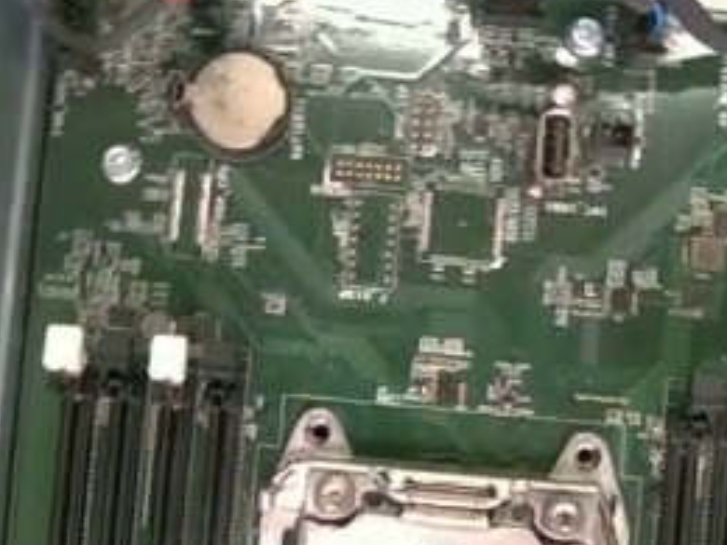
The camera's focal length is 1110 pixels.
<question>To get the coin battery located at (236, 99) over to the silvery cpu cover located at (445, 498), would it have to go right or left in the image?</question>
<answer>right</answer>
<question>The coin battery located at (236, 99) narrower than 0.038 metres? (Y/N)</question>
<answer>Y.</answer>
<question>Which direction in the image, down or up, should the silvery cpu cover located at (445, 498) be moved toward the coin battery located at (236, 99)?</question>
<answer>up</answer>
